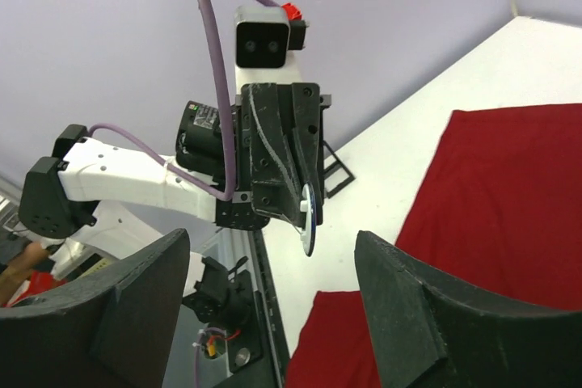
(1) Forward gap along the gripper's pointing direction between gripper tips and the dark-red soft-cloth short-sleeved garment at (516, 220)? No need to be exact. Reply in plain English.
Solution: 19 centimeters ahead.
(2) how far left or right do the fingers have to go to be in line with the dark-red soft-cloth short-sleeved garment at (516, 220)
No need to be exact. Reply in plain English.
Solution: Estimate: 32 centimeters right.
